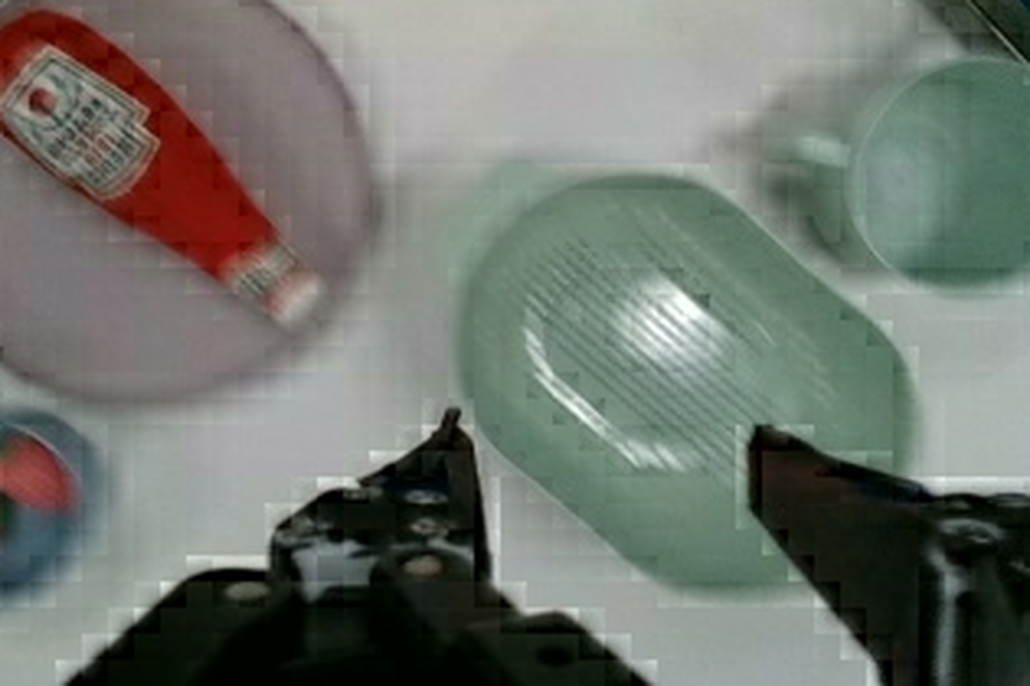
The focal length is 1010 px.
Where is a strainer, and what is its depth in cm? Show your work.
Location: (665, 370)
Edge pixels: (565, 504), (784, 249)
Apparent size = sqrt((784 - 565)^2 + (504 - 249)^2) = 336 px
Actual size ≈ 18.6 cm
Distance = focal length * actual size / apparent size = 1010 * 18.6 / 336 = 55.9 cm
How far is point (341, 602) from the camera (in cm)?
11.2
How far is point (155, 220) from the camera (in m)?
0.541
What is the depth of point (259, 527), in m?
0.572
